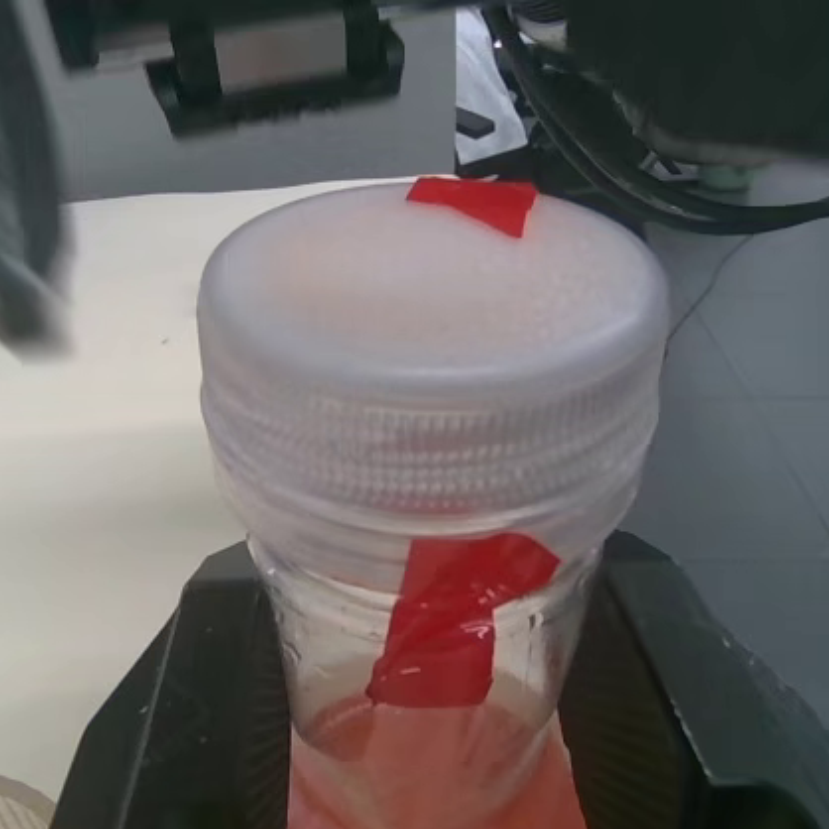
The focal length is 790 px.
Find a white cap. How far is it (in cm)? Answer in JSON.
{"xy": [369, 371], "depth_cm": 5.3}
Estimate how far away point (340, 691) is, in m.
0.070
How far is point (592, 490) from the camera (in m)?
0.059
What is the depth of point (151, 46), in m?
0.106
